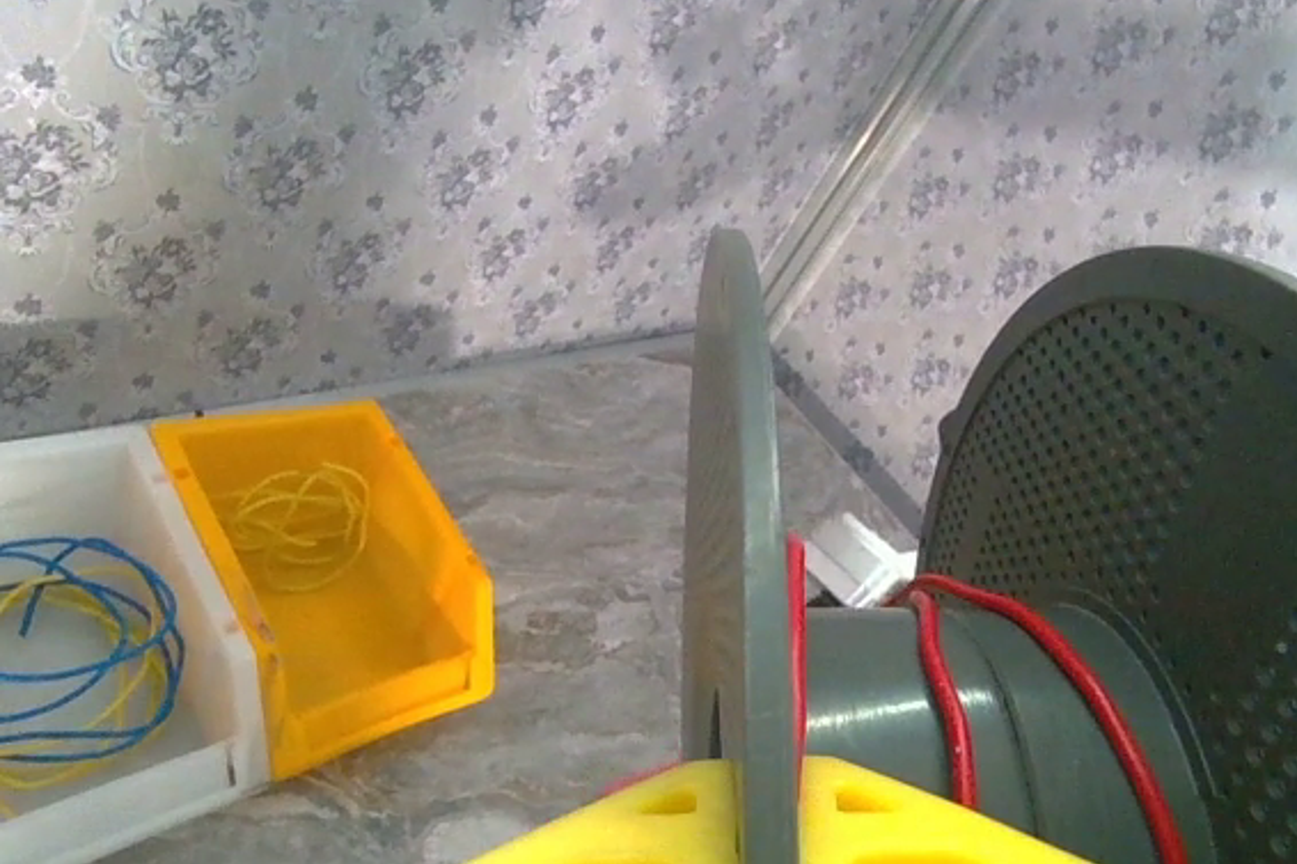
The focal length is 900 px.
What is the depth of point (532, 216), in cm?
65.4
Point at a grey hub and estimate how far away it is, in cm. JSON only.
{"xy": [1032, 684], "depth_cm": 12.2}
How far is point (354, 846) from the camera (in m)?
0.435
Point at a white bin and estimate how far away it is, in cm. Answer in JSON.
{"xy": [127, 798], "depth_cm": 36.5}
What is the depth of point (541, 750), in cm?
52.2
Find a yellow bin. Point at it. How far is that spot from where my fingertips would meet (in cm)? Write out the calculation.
Where the fingertips would meet: pixel (757, 805), depth ~ 9.3 cm
Yellow bin: pixel (425, 626), depth ~ 51.8 cm
Forward = object depth - fingertip depth = 51.8 - 9.3 = 42.5 cm
Right of the fingertips ~ -18.6 cm
Down from the fingertips ~ 5.7 cm
Total distance = sqrt(forward**2 + right**2 + down**2) = sqrt(42.5**2 + (-18.6)**2 + 5.7**2) = 46.7 cm
